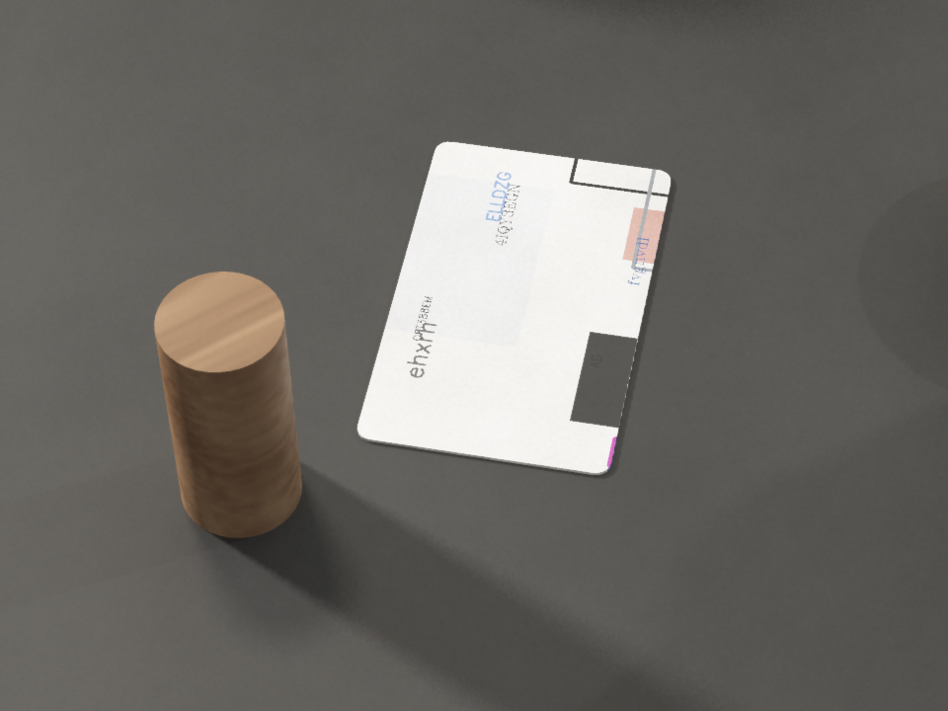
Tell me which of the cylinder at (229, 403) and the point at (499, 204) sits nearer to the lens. cylinder at (229, 403)
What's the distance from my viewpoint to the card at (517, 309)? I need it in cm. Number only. 64.7
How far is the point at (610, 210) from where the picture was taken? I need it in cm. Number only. 66.4
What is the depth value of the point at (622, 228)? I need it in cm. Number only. 66.1
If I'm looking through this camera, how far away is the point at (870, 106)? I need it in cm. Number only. 68.4
